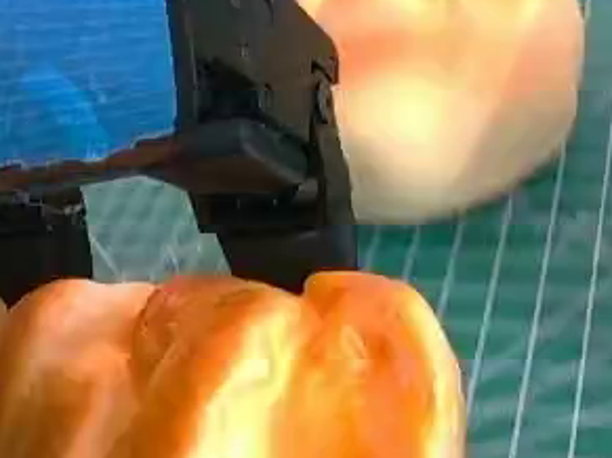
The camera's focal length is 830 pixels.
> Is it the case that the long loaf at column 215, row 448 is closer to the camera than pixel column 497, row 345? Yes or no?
Yes
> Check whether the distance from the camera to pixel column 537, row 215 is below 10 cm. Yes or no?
No
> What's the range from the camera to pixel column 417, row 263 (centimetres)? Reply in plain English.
The camera is separated from pixel column 417, row 263 by 19.4 cm.
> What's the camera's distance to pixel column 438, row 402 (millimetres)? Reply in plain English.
Pixel column 438, row 402 appears at a camera distance of 117 mm.
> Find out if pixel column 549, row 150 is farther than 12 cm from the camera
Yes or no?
Yes
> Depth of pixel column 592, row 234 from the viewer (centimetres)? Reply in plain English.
From the viewpoint of this photo, pixel column 592, row 234 is 18.7 cm away.
